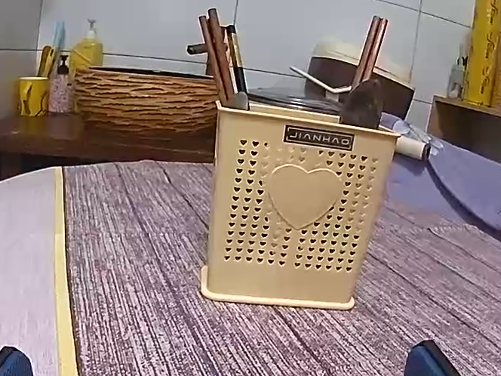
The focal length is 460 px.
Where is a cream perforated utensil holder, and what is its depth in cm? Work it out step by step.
Location: (297, 181)
Opposite edges: (212, 199), (376, 216)
Span in the image = √((376 - 212)² + (216 - 199)²) = 165 px
Actual span ≈ 13.2 cm
Depth = focal length × actual span / span in the image = 460 × 13.2 / 165 = 36.8 cm
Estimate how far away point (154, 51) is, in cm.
131.3
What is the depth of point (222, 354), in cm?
30.4
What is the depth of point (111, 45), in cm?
129.6
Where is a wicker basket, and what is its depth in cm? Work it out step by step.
Location: (126, 100)
Opposite edges: (143, 131), (147, 71)
Span in the image = √((147 - 143)² + (131 - 71)²) = 60 px
Actual span ≈ 12.8 cm
Depth = focal length × actual span / span in the image = 460 × 12.8 / 60 = 98.1 cm
